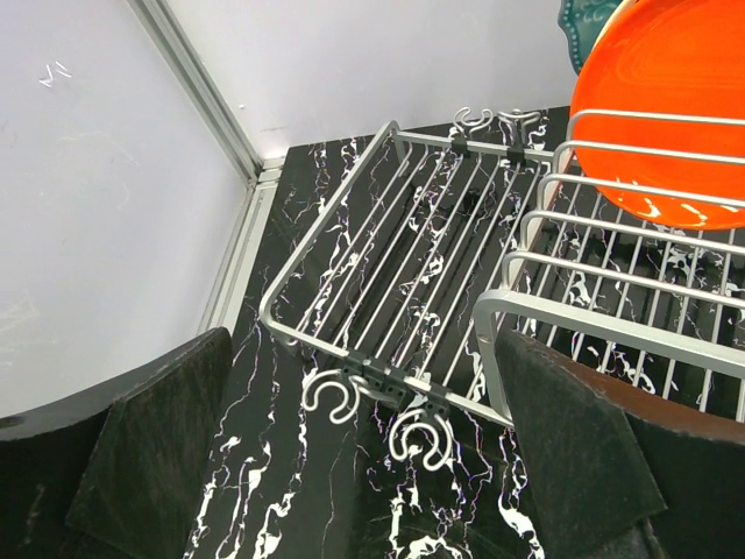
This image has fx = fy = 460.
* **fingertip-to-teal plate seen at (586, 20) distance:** 10.9 inches
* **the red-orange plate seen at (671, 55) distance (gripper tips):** 10.1 inches
